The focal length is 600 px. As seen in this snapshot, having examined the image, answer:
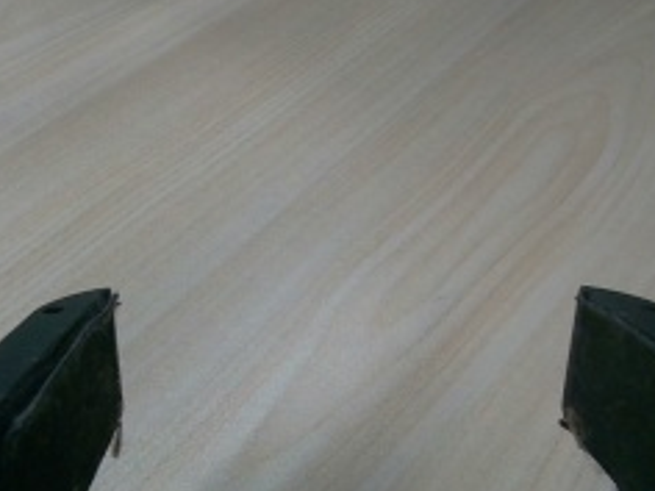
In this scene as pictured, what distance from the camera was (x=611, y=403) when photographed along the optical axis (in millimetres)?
86

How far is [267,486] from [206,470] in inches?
0.56

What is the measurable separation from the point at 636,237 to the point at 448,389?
0.080 metres

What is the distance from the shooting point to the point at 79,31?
0.224m

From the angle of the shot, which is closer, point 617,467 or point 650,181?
point 617,467

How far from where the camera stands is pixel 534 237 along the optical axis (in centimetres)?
17.9

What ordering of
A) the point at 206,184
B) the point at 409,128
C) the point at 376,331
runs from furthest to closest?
the point at 409,128 > the point at 206,184 > the point at 376,331

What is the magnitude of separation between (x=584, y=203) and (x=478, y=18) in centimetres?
9.7

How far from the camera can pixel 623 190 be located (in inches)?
7.60

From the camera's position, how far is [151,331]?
15.1 cm

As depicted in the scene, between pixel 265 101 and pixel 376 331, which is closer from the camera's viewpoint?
pixel 376 331

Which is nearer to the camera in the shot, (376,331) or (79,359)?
(79,359)

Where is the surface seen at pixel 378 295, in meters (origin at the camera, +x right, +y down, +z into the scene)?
(0.014, 0.014, 0.163)

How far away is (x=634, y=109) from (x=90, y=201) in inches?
7.27

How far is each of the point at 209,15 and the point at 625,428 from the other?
0.208 m

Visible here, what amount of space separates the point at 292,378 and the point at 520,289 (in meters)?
0.068

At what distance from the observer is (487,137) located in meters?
0.203

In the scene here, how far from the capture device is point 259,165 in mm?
189

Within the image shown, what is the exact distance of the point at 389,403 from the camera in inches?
5.69

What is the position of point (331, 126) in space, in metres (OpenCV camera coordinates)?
(0.001, -0.039, 0.201)

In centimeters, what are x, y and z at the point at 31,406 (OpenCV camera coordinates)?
(-3.5, 1.9, 6.8)

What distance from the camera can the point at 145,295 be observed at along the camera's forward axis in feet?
0.517

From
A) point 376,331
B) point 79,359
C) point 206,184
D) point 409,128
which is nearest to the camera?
point 79,359
